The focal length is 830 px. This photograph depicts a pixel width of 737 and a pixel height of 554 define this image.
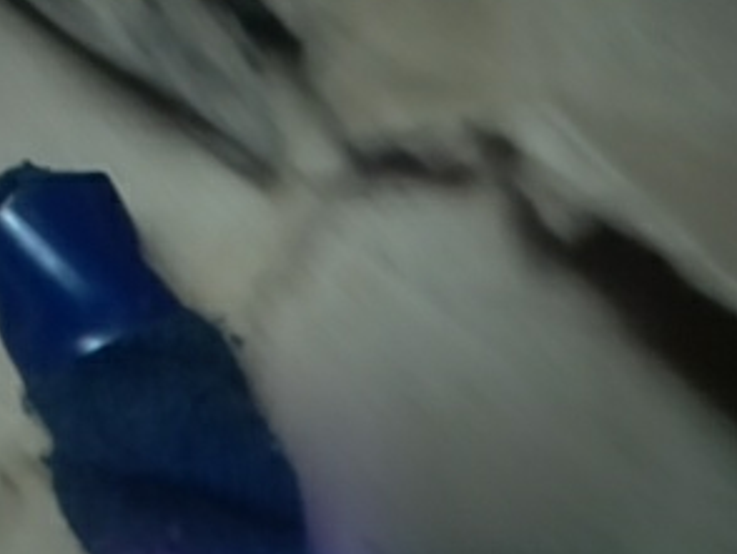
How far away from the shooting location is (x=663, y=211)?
0.08 meters

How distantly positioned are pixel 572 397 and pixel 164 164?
0.04 m

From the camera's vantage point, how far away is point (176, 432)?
0.06 metres

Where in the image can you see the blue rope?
[184, 502]

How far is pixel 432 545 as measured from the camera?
0.07m

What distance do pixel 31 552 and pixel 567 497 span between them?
1.73 inches

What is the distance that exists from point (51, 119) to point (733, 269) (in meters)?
0.06

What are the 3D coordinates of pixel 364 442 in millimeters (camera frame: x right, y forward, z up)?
(0, 67, -13)

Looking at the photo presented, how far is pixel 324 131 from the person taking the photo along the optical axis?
71 mm

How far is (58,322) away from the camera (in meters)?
0.06

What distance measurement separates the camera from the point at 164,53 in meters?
0.07

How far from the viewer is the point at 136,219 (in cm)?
6.7

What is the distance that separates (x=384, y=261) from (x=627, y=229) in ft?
0.07

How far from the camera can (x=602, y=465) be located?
0.233 feet

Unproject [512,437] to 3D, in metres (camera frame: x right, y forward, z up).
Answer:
(0.012, 0.070, -0.013)

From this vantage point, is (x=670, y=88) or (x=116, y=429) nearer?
(x=116, y=429)
